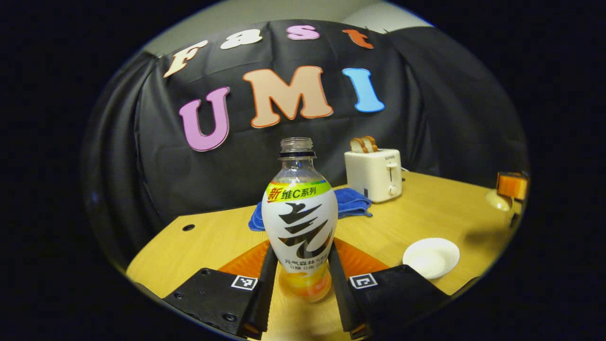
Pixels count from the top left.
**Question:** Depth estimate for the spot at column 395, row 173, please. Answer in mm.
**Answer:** Around 369 mm.

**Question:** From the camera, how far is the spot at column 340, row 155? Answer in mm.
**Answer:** Around 634 mm.

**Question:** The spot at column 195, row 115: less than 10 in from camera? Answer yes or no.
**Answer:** No.

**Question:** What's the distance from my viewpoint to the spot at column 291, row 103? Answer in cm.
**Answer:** Around 56.2 cm.

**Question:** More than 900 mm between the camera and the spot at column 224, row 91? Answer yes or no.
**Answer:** No.

